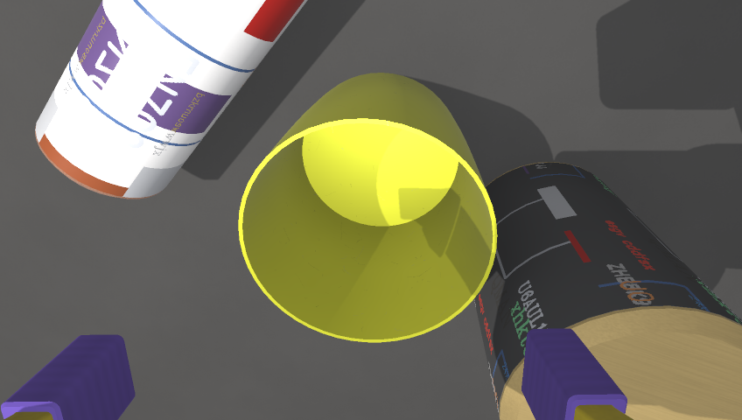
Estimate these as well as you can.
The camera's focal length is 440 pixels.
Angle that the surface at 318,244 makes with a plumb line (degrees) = 1 deg
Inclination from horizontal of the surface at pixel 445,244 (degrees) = 89 deg
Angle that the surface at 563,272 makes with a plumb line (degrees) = 0 deg
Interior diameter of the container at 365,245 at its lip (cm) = 7.6 cm
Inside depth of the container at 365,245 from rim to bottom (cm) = 7.7 cm
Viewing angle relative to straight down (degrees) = 27 deg
